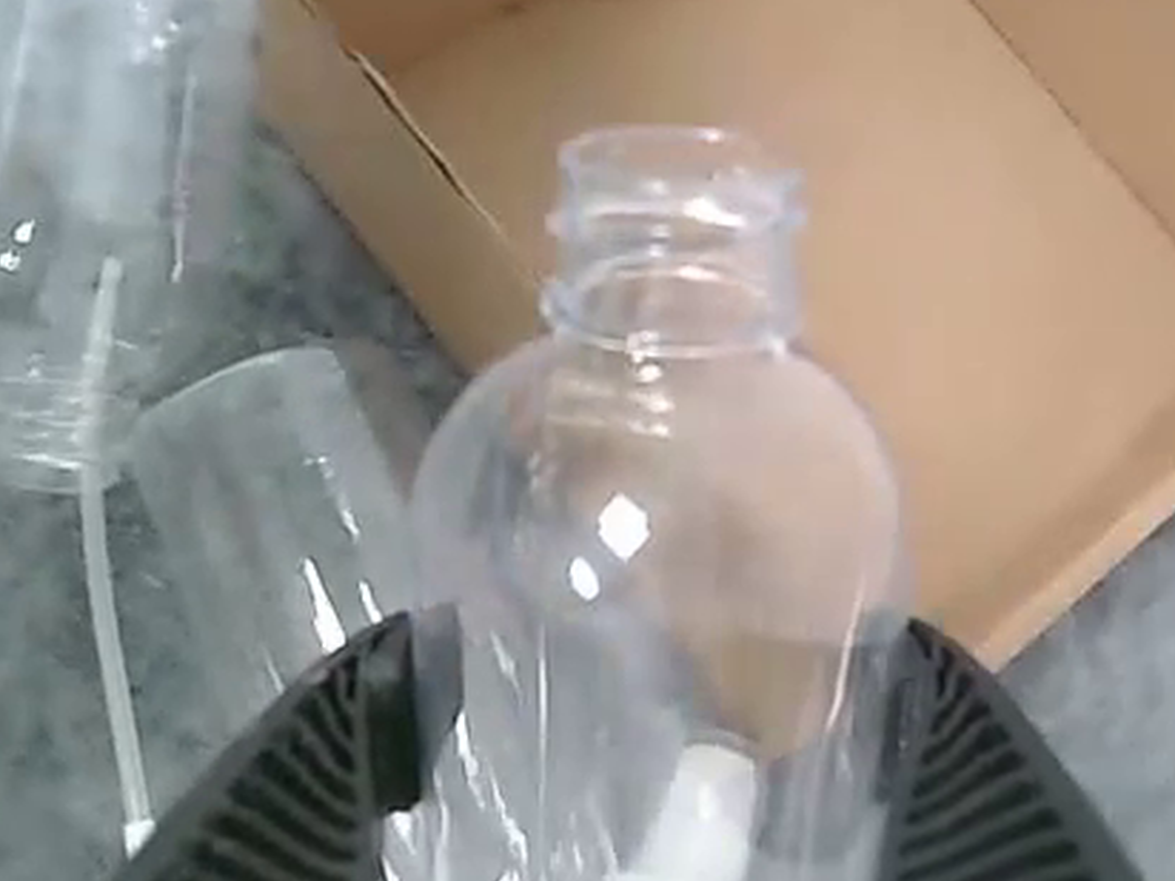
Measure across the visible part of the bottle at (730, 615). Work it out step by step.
Actual span ~ 4.6 cm
Edges: (423, 615), (902, 615)
Span in the image = 902 - 423 = 479 px
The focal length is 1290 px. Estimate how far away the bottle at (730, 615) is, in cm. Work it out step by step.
Depth = focal length * actual span / span in the image = 1290 * 4.6 / 479 = 12.4 cm
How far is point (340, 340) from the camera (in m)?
0.230
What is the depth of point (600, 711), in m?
0.122
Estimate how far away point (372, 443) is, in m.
0.220
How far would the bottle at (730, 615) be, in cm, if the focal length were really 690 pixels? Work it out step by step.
Depth = focal length * actual span / span in the image = 690 * 4.6 / 479 = 6.6 cm
